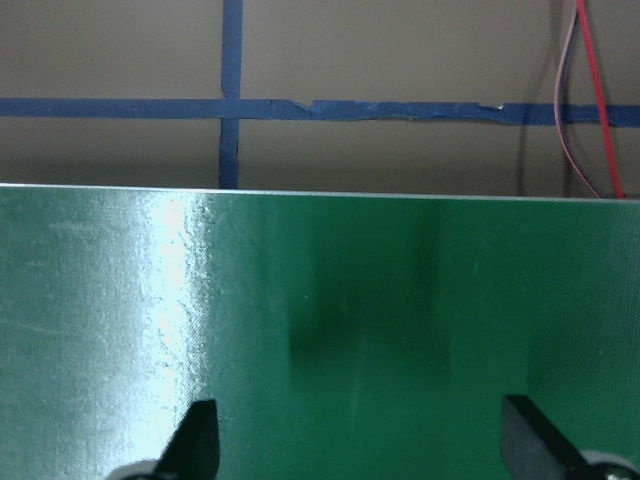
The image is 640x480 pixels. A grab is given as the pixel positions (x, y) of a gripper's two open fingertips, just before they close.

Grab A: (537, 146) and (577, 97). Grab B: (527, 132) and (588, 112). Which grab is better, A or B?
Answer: B

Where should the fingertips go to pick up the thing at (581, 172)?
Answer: [[533, 163], [604, 139]]

